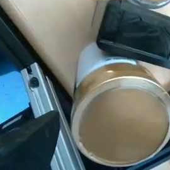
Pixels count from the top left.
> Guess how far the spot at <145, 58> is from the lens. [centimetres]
12.7 centimetres or so.
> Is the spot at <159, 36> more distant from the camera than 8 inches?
No.
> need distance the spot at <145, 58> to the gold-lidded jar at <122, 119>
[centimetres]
roughly 4.4 centimetres
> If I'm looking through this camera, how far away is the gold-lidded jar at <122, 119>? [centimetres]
That's 10.8 centimetres.
